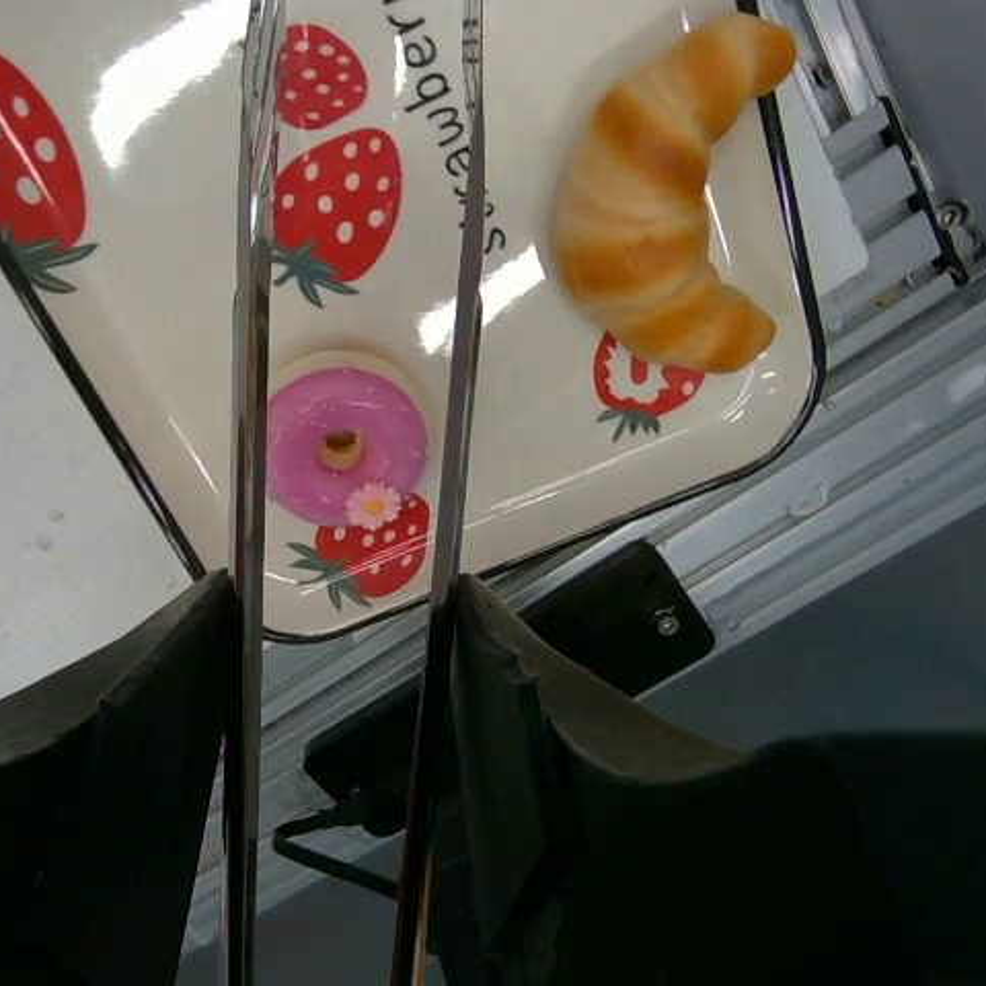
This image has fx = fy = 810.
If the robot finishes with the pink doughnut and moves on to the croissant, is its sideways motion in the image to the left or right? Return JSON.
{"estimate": "right"}
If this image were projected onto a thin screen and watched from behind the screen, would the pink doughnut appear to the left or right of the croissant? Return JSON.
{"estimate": "right"}
